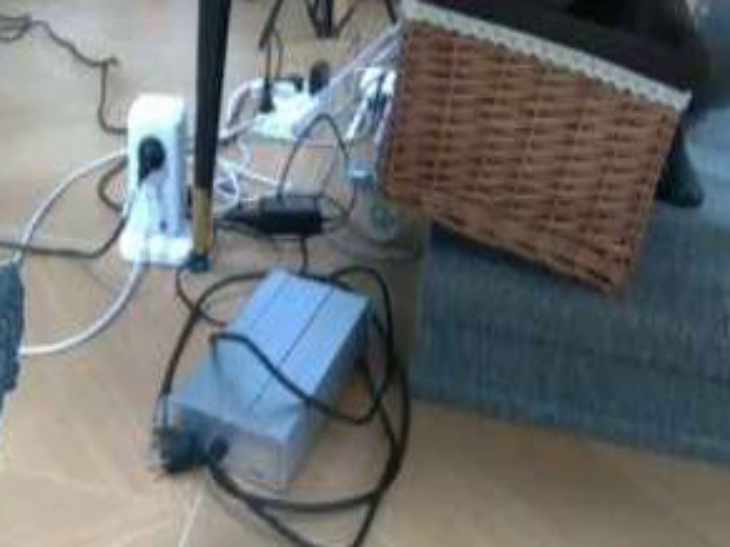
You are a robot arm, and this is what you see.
Q: distance from camera to the wicker basket @ column 545, row 91?
A: about 865 mm
Q: depth from camera for pixel column 497, row 91
A: about 873 mm
Q: How far off is the power adapter @ column 272, row 367 from pixel column 254, row 96?
A: about 852 mm
Q: How far is the power adapter @ column 272, row 367 from where the picture was taken?
A: about 830 mm
Q: Estimate how far from the lens pixel column 136, row 372 is.
A: about 915 mm
